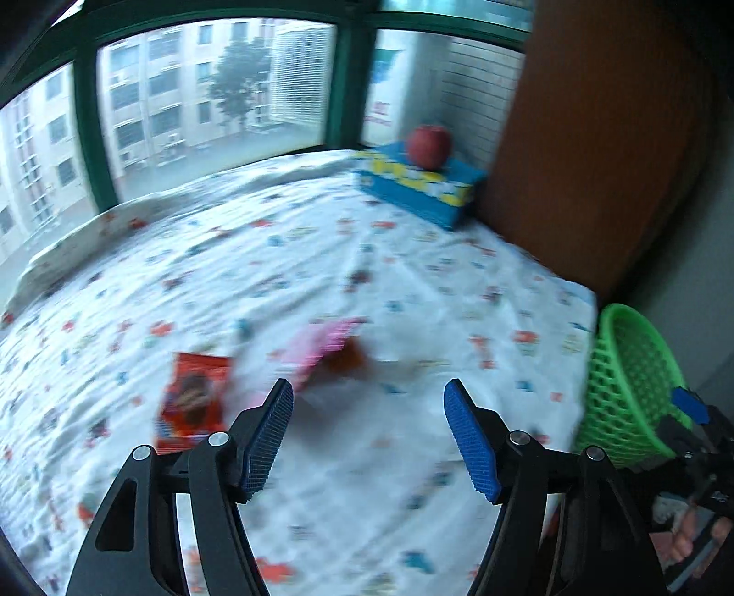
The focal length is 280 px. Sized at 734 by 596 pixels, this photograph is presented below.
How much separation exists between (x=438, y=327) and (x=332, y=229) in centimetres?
23.5

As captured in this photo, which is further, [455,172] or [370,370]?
[455,172]

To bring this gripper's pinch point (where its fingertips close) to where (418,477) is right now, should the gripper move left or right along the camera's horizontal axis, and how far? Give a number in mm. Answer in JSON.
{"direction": "right", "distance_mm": 45}

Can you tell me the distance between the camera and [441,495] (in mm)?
198

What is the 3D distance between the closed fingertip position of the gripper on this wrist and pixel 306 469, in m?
0.132

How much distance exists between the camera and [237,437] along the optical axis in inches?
2.98

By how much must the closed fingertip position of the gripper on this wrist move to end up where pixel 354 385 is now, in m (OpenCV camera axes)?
(-0.011, 0.036, 0.134)

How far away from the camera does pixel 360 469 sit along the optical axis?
212mm

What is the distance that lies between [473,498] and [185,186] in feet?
2.212

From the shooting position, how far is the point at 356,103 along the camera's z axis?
62.5 centimetres

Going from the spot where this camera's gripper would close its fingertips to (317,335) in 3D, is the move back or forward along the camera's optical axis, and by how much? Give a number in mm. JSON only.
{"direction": "forward", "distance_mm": 103}

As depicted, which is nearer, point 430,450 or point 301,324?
point 430,450

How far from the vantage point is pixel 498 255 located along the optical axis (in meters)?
0.437

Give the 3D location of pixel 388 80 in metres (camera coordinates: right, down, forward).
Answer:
(0.076, -0.789, 0.719)

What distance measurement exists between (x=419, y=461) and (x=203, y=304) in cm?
29.6

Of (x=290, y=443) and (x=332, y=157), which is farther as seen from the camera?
(x=332, y=157)

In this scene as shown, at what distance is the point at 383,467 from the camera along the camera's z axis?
0.703 ft

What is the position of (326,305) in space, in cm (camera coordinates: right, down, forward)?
(-4.7, -0.7, 32.9)

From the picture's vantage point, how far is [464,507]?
0.188 meters

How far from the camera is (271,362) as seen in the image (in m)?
0.271

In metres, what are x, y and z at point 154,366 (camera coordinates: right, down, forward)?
(-0.233, 0.061, 0.242)

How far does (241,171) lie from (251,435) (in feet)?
2.026

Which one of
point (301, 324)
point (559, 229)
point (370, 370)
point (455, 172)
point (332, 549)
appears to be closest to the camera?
point (332, 549)

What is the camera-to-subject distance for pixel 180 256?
1.168 ft

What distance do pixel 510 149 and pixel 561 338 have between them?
31.3 centimetres

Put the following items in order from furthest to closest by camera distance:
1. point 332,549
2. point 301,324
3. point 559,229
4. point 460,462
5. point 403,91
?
point 403,91 > point 559,229 > point 301,324 > point 460,462 > point 332,549

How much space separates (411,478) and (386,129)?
40.15 inches
